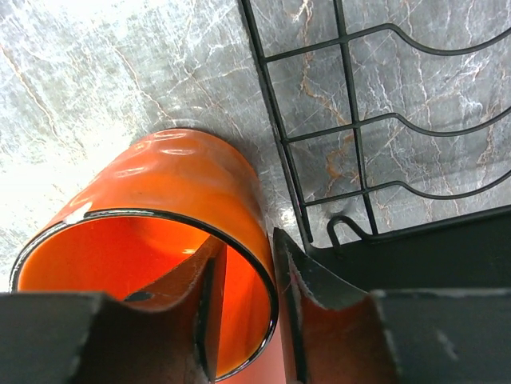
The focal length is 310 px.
**Question:** State the distance between the gripper fingertips and the mug located at (x=152, y=201). Measure in centimetres.
**Answer:** 6.5

